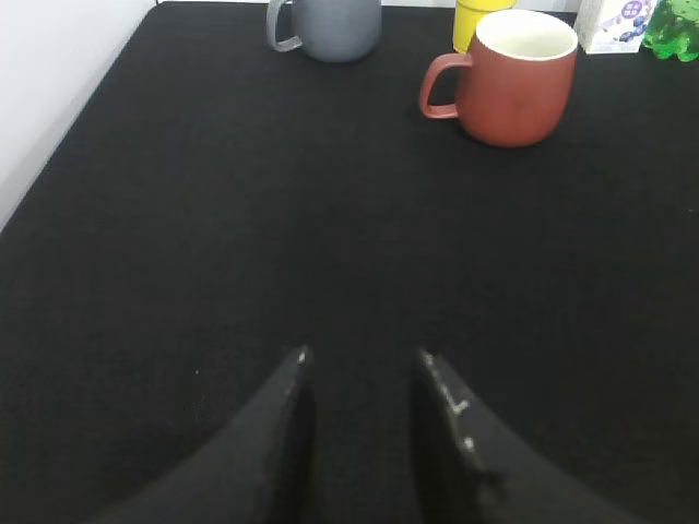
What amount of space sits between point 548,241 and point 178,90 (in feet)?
1.145

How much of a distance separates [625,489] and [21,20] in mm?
543

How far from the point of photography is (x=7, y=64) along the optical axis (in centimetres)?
44.5

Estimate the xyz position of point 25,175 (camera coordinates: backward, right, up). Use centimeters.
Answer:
(-47.5, -28.4, 6.0)

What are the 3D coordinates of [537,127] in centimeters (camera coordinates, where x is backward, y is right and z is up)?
(-40.9, 14.2, 8.8)

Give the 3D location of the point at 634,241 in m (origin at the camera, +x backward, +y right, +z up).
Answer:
(-0.373, 0.195, 0.001)

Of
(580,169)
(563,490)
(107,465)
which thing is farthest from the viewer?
(580,169)

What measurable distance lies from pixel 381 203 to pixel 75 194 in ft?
0.741

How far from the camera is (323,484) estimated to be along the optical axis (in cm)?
26.2

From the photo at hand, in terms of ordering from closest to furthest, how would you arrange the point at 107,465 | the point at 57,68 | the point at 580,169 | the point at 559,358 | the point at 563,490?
the point at 563,490 → the point at 107,465 → the point at 559,358 → the point at 580,169 → the point at 57,68

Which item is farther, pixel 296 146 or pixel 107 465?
pixel 296 146

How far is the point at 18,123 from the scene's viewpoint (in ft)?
1.517

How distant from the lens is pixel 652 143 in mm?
449

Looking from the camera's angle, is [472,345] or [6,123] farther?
[6,123]

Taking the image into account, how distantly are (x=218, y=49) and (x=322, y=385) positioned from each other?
389 mm

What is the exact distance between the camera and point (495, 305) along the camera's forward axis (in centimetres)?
33.4

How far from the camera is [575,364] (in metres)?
0.308

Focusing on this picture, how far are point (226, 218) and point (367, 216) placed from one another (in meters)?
0.101

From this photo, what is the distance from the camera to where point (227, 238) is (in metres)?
0.371

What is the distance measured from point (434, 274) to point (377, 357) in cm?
7.3

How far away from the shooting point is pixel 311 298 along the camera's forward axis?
1.103ft

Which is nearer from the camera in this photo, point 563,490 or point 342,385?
point 563,490

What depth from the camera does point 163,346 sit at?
0.313 m
